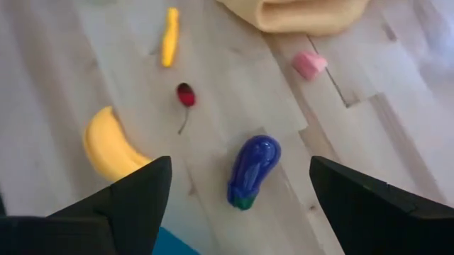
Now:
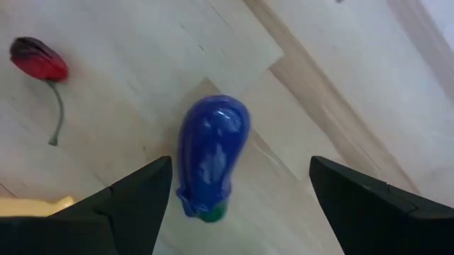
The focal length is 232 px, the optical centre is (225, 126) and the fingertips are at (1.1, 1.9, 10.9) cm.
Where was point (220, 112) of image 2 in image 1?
[266, 143]
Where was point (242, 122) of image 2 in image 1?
[276, 153]
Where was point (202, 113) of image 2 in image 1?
[256, 142]
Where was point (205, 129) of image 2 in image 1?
[255, 150]
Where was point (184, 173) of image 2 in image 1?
[236, 172]
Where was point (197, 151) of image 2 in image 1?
[248, 161]
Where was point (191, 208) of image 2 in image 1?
[231, 193]
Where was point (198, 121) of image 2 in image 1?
[253, 145]
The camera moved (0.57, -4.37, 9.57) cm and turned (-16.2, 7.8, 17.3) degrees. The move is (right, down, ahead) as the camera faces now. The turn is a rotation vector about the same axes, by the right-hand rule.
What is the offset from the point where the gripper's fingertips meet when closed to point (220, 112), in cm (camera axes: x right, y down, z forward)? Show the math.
Same point in image 1: (266, 143)
Lens distortion: small
Without the rotation = (266, 143) rotated by (16.2, -7.8, -17.3) degrees = (228, 69)
Disparity in y = 69 - 112 = -43 px
Pixels from centre = 69 - 126 = -57 px
Depth = (focal length * move down - pixels from centre * move ahead) / disparity = (232 * (-4.37) - (-57) * 9.57) / (-43) = (-1013.84 - (-545.49)) / (-43) = -468.35 / (-43) = 10.9 cm
Right of the camera = (x - centre x) * depth / focal length = (220 - 225) * 10.9 / 232 = -0.2 cm
Down from the camera = (y - centre y) * depth / focal length = (112 - 126) * 10.9 / 232 = -0.7 cm
From the fingertips = (right, down, depth) - fingertips = (-0.2, -0.7, 10.9) - (1.1, 1.9, 10.9) = (-1.3, -2.6, 0.0) cm
Between the fingers? no
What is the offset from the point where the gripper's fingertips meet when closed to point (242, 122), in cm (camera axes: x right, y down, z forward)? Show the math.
Same point in image 1: (276, 153)
Lens distortion: small
Without the rotation = (276, 153) rotated by (16.2, -7.8, -17.3) degrees = (240, 76)
Disparity in y = 76 - 122 = -46 px
Pixels from centre = 76 - 126 = -50 px
Depth = (focal length * move down - pixels from centre * move ahead) / disparity = (232 * (-4.37) - (-50) * 9.57) / (-46) = (-1013.84 - (-478.5)) / (-46) = -535.34 / (-46) = 11.6 cm
Right of the camera = (x - centre x) * depth / focal length = (242 - 225) * 11.6 / 232 = 0.8 cm
Down from the camera = (y - centre y) * depth / focal length = (122 - 126) * 11.6 / 232 = -0.2 cm
From the fingertips = (right, down, depth) - fingertips = (0.8, -0.2, 11.6) - (1.1, 1.9, 10.9) = (-0.3, -2.1, 0.7) cm
Between the fingers? maybe
